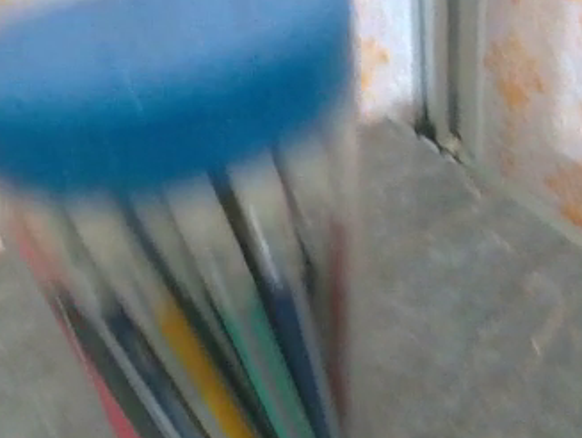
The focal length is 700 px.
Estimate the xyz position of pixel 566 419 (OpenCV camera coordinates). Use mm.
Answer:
(109, 80, 286)

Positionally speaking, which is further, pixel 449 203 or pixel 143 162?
pixel 449 203

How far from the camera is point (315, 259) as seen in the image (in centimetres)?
11.5

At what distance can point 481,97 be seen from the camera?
0.52 m

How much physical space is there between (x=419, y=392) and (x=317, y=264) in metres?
0.21

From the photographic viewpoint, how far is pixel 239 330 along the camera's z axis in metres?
0.11

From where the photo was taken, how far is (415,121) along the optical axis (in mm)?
553

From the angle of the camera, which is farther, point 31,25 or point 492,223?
point 492,223

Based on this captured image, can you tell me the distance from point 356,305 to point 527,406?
97 millimetres

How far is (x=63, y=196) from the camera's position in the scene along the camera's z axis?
9.6 centimetres

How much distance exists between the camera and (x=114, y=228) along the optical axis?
3.85 inches

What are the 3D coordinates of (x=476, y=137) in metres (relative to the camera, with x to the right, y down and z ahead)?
(0.135, -0.059, 0.536)

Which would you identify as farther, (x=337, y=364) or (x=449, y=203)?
(x=449, y=203)

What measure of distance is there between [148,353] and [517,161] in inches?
17.25

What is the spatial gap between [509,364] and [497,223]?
10.8cm

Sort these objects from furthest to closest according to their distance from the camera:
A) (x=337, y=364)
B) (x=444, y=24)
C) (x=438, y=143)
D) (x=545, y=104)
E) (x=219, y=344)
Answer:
1. (x=438, y=143)
2. (x=444, y=24)
3. (x=545, y=104)
4. (x=337, y=364)
5. (x=219, y=344)

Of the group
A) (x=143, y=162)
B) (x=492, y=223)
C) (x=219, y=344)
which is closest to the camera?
(x=143, y=162)

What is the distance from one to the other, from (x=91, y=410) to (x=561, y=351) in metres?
0.21

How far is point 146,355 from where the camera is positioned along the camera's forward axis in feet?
0.37

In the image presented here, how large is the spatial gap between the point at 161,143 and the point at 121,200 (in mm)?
10

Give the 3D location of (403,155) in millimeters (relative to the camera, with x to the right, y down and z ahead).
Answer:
(73, -42, 479)

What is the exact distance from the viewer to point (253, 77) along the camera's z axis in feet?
0.32

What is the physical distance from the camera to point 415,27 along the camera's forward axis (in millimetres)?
518
